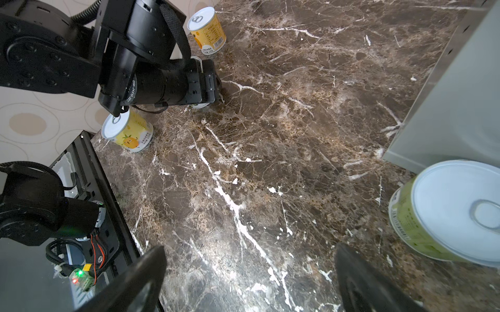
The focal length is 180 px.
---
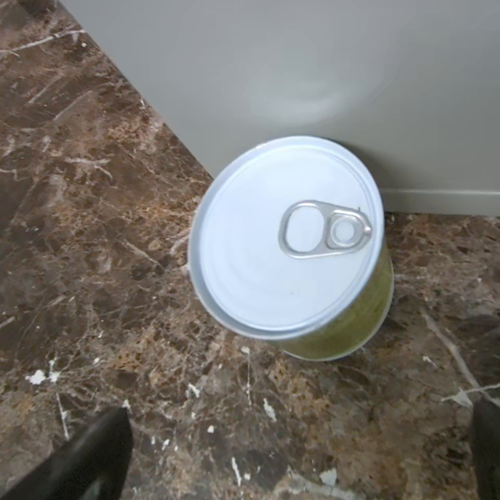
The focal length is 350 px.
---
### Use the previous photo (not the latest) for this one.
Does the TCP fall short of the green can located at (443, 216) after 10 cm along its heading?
No.

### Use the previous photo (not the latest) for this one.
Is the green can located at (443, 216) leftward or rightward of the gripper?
right

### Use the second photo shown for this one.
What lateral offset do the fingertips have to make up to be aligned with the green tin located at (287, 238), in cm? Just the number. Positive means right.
-0.3

